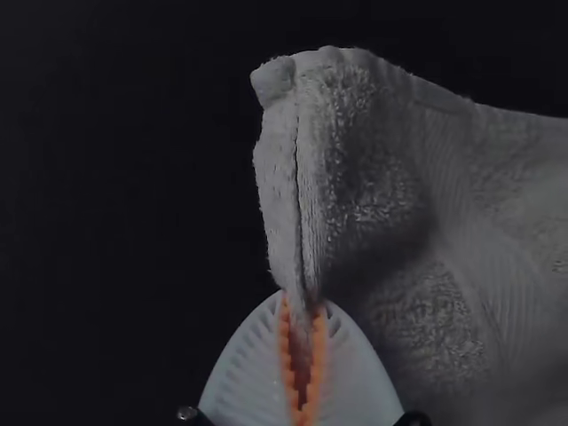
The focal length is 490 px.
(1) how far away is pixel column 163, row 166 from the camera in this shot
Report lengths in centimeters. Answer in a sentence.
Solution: Pixel column 163, row 166 appears at a camera distance of 18.8 cm.
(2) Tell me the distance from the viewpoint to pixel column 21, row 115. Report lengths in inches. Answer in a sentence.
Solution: From the lens, pixel column 21, row 115 is about 7.4 in away.
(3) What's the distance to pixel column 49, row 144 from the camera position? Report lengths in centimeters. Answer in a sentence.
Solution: The depth of pixel column 49, row 144 is 18.6 cm.
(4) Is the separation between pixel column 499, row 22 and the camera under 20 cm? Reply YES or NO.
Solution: NO
